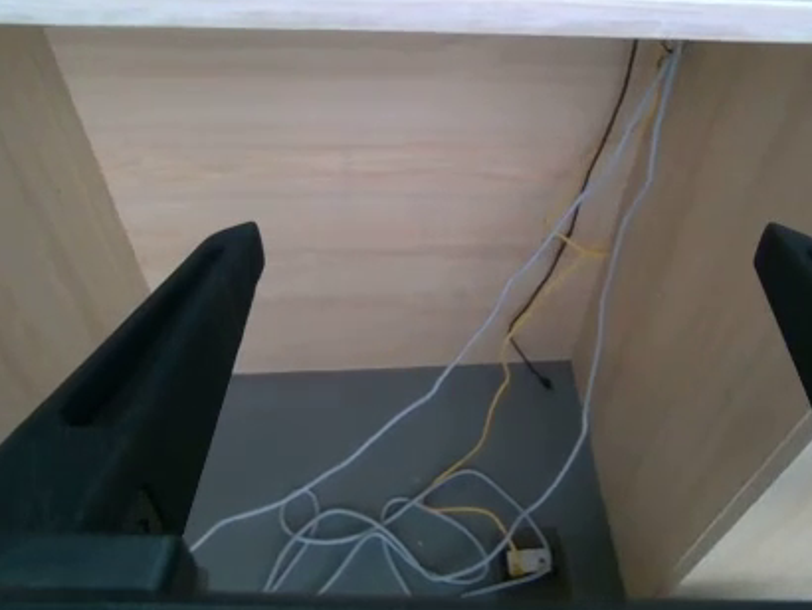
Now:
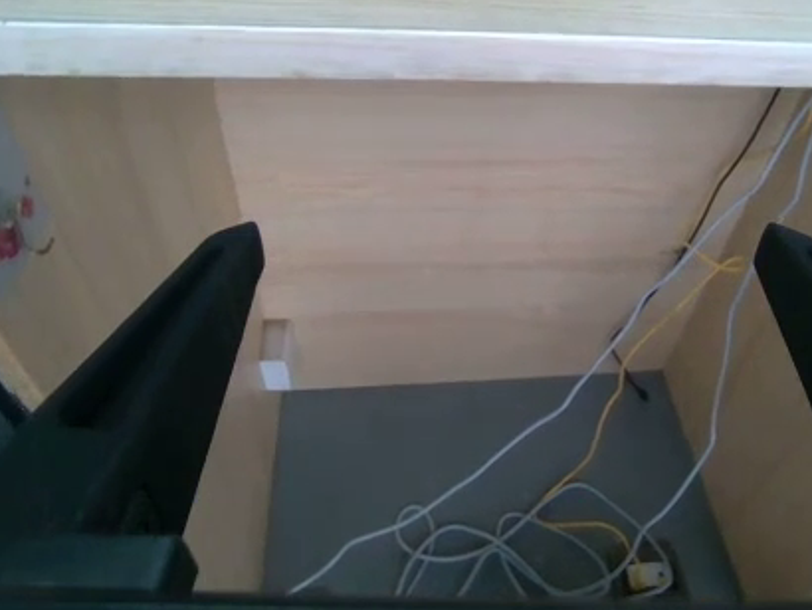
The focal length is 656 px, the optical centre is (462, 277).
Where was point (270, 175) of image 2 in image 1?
[129, 156]
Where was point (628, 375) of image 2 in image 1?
[529, 364]
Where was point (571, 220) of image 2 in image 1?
[442, 205]
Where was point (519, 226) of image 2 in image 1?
[391, 211]
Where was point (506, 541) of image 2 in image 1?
[387, 525]
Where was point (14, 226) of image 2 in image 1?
out of view
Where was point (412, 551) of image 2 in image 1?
[293, 533]
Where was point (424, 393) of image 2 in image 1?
[324, 377]
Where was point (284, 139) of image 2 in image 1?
[135, 121]
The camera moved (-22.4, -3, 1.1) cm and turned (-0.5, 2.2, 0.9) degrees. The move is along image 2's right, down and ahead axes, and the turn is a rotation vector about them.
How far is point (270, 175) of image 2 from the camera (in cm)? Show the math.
Same point in image 1: (129, 156)
Lens distortion: small
Corrected for the turn = (129, 156) rotated by (0.5, -2.2, -0.9) degrees = (94, 153)
Disparity in x = 94 - 270 = -176 px
Pixels from centre = 94 - 462 = -368 px
Depth = (focal length × move right - pixels from centre × move ahead) / disparity = (656 × (-22.4) - (-368) × 1.1) / (-176) = (-14694.4 - (-404.8)) / (-176) = -14289.6 / (-176) = 81.2 cm
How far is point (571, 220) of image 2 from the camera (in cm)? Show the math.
Same point in image 1: (442, 205)
Lens distortion: small
Corrected for the turn = (442, 205) rotated by (0.5, -2.2, -0.9) degrees = (416, 200)
Disparity in x = 416 - 571 = -155 px
Pixels from centre = 416 - 462 = -46 px
Depth = (focal length × move right - pixels from centre × move ahead) / disparity = (656 × (-22.4) - (-46) × 1.1) / (-155) = (-14694.4 - (-50.6)) / (-155) = -14643.8 / (-155) = 94.5 cm
